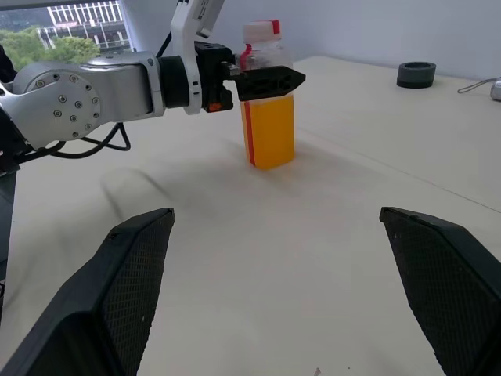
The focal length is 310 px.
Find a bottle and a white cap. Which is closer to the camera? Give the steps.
Bottle: pixel (267, 117), depth ~ 35.3 cm
White cap: pixel (260, 31), depth ~ 31.9 cm
Compare the depths: 31.9 < 35.3
Closer: white cap
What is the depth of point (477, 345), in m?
0.061
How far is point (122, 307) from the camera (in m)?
0.064
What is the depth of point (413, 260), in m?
0.084
